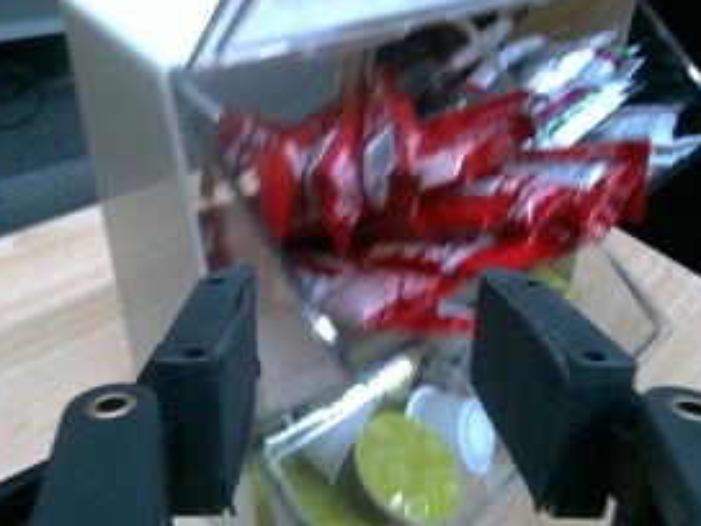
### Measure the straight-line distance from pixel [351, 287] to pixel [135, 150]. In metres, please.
0.079 m

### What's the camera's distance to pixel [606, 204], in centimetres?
17.8 cm

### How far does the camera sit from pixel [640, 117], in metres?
0.275 m

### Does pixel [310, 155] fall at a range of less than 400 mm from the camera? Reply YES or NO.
YES

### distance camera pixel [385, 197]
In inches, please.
6.7 in

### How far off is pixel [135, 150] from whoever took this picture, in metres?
0.169 m

